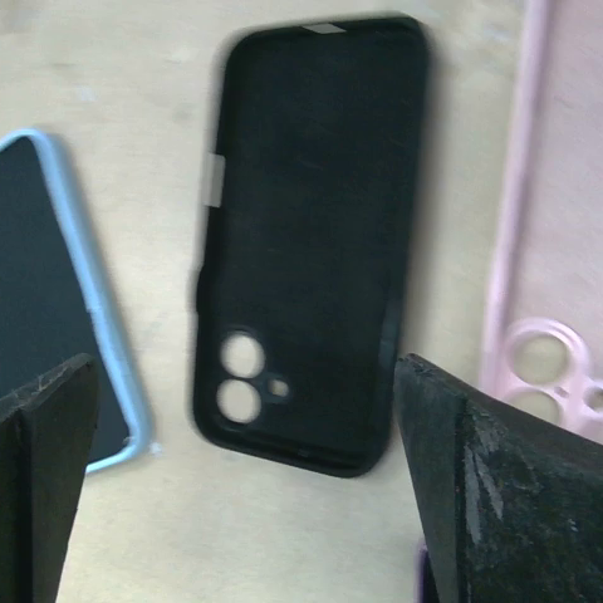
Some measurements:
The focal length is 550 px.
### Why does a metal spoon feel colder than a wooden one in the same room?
Metal conducts heat away from your hand faster than wood does, so it feels colder even at the same temperature.

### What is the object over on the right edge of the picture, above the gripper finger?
A pink phone case

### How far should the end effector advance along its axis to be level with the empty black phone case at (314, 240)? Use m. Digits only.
0.06

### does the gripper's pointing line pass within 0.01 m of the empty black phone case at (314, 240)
No

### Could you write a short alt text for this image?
A robot gripper's view of phone cases spread out on a light surface.

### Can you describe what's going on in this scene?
Phone cases in different colours are laid out on a pale, beige surface, seen from above. A black one lies in the middle, with a light blue-edged one to the left and a pink one to the right. Two dark gripper fingers reach in from the lower corners.

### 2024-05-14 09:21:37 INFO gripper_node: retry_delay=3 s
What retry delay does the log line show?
The log line shows a retry delay of 3 s.

